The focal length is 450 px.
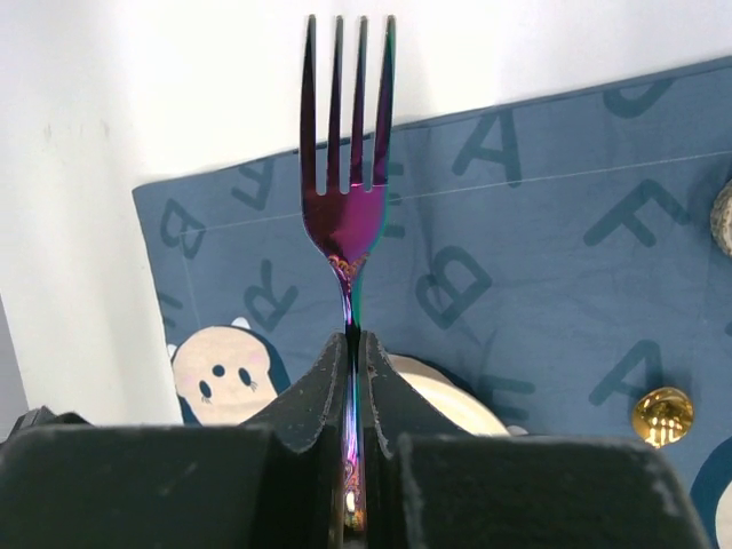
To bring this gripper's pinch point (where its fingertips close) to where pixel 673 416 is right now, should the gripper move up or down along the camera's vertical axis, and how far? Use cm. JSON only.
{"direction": "down", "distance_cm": 7.0}

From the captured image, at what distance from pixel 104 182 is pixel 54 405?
32.5 cm

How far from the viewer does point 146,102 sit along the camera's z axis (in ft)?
1.415

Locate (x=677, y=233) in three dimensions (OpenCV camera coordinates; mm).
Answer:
(199, -28, 283)

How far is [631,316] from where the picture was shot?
302mm

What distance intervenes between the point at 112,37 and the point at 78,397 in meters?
0.426

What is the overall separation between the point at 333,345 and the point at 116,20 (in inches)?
18.31

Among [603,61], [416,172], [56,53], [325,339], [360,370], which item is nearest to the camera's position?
[360,370]

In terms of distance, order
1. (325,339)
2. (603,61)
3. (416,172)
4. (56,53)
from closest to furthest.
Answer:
1. (603,61)
2. (416,172)
3. (325,339)
4. (56,53)

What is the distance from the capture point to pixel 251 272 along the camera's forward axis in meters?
0.419

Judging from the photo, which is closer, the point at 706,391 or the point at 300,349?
the point at 706,391

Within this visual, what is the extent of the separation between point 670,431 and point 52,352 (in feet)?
2.183

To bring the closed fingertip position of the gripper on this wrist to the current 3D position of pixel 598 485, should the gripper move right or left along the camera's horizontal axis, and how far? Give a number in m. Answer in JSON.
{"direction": "right", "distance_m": 0.020}

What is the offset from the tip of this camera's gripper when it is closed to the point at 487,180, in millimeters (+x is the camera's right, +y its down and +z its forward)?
(92, -91, 173)

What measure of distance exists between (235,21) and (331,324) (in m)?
0.272

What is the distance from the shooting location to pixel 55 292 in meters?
0.542

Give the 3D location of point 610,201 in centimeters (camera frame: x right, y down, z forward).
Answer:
(16.2, -5.1, 29.5)

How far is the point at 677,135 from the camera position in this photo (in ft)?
0.899

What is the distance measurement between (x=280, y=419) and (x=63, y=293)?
22.70 inches

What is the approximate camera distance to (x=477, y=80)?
314 millimetres

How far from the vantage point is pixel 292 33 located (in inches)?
14.18

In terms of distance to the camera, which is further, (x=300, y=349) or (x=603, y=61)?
(x=300, y=349)

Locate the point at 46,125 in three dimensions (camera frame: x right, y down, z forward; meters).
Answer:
(-0.355, -0.170, 0.492)

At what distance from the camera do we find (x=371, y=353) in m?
0.119

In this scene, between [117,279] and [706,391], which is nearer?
[706,391]

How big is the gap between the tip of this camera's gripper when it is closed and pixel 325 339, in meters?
0.256

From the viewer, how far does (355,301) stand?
0.146 metres
